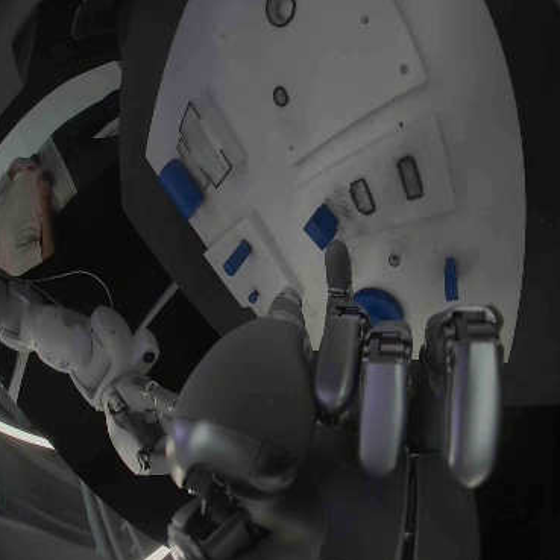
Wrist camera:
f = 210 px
The depth of the surface at (269,85) is 13 centimeters.
Of the surface at (216,172) and the surface at (299,144), the one in front from the camera's view is the surface at (299,144).
Going straight from the surface at (286,113) to the surface at (269,85) covers 2 centimeters.
Between the surface at (299,144) and the surface at (164,498), the distance is 140 centimeters.
Judging by eye, the surface at (286,113) is 14 centimeters from the camera.
In this image, the depth of the surface at (330,202) is roughly 16 centimeters.
